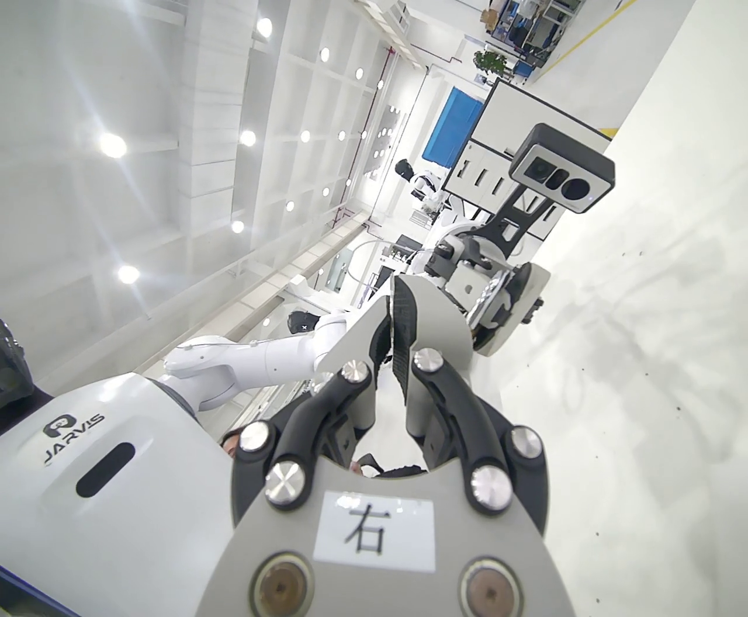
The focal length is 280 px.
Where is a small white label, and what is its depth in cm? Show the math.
Position in the image: (362, 530)
Edge pixels: (318, 526), (434, 537)
Span in pixels = sqrt((434 - 318)^2 + (537 - 526)^2) = 117 px
Physical span: about 2.4 cm
Depth = focal length * physical span / span in pixels = 280 * 2.4 / 117 = 5.7 cm
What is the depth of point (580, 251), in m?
0.39
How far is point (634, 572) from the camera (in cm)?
15.1
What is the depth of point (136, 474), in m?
0.31
